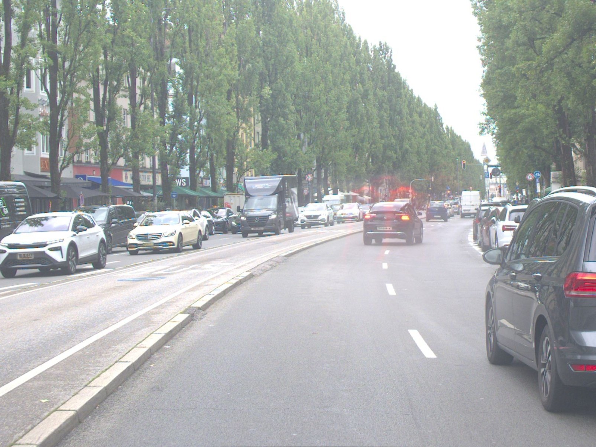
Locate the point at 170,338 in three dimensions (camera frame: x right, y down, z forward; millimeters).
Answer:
(-1355, 1215, 13545)

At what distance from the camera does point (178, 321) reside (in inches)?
616

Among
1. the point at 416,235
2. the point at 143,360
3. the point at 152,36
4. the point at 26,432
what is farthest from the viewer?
the point at 152,36

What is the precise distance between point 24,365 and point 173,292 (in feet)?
31.3

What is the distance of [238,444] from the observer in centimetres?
823

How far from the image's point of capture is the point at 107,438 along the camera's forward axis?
27.5 feet

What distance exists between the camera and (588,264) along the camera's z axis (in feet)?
28.0

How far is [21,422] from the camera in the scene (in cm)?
848

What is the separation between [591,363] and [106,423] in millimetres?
3346

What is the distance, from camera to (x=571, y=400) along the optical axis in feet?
27.4

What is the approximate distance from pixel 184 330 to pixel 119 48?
200 feet

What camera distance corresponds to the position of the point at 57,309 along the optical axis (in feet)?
60.1

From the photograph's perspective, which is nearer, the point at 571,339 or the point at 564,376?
the point at 571,339

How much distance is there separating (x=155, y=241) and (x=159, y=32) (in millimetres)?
36615

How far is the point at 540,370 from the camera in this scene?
10.0 metres

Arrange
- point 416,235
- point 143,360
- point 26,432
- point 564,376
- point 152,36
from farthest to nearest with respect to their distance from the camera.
1. point 152,36
2. point 416,235
3. point 143,360
4. point 564,376
5. point 26,432

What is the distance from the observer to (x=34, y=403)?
9323 millimetres

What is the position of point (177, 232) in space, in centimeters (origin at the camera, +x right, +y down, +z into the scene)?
(-430, 33, 4579)

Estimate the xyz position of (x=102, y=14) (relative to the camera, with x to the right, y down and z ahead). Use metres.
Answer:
(-9.97, -10.59, 65.17)

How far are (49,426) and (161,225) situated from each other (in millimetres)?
37711

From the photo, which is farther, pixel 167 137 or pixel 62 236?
pixel 167 137

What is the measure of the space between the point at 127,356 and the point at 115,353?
331mm

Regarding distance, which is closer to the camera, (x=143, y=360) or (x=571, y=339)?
(x=571, y=339)
